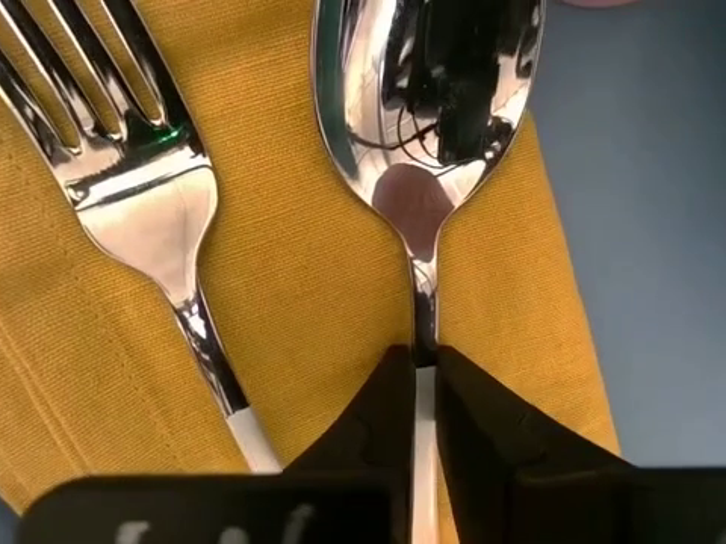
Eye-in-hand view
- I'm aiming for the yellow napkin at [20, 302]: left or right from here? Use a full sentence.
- To grasp the yellow napkin at [20, 302], the jaws have to slide left.
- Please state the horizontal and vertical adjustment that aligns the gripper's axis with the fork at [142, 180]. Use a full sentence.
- For the TCP to aim directly at the fork at [142, 180], the required in-plane correction is 5 centimeters to the left and 4 centimeters up.
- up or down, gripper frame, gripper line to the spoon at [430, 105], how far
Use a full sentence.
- In tool coordinates, the vertical delta from the gripper's pointing axis to the spoon at [430, 105] is 5 centimeters up.
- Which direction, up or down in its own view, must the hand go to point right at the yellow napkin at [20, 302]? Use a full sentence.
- Going by the hand-eye camera, the hand must shift toward the yellow napkin at [20, 302] up.
